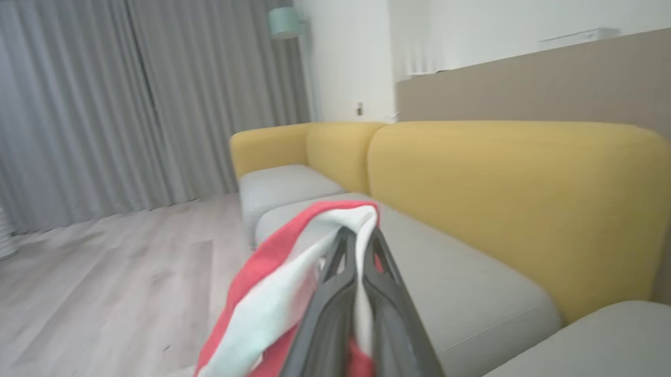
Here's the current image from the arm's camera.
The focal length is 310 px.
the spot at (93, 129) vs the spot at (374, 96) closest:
the spot at (374, 96)
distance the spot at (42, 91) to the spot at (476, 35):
353 cm
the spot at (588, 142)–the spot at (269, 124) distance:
323 cm
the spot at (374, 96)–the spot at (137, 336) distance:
181 cm
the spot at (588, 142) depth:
62 cm
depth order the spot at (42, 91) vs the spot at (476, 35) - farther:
the spot at (42, 91)
